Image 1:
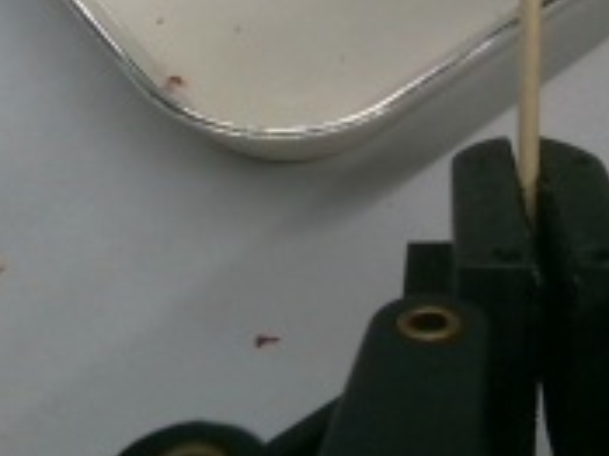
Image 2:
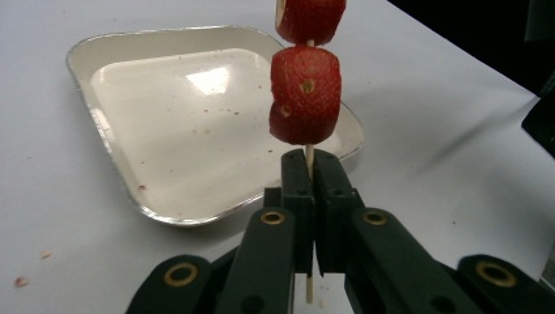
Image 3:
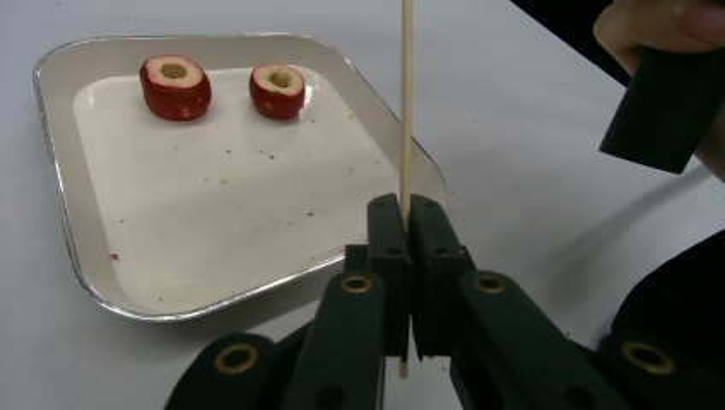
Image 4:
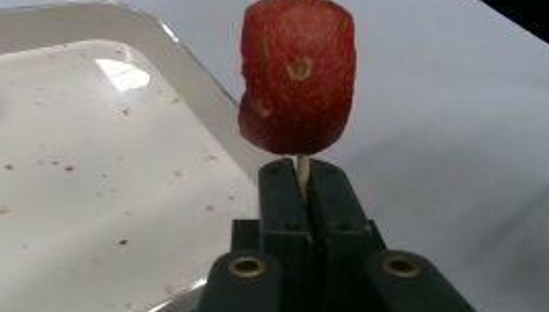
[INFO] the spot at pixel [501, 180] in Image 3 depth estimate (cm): 22.7
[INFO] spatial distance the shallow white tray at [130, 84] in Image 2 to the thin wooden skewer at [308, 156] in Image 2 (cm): 14.5
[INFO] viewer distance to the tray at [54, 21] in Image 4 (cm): 20.1
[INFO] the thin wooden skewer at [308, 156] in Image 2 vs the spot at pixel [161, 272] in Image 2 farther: thin wooden skewer at [308, 156] in Image 2
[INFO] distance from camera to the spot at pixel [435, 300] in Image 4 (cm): 6.2
